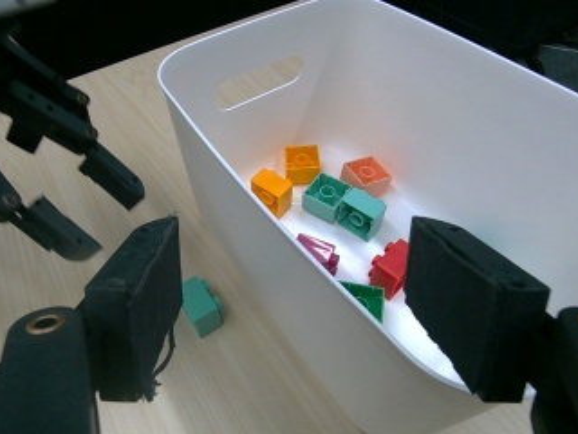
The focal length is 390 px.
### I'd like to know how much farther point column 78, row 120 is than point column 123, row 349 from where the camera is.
14.8cm

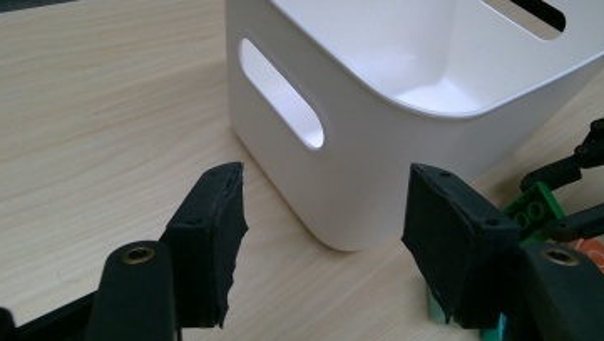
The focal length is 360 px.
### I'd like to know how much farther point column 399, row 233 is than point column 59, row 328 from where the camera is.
21.4cm

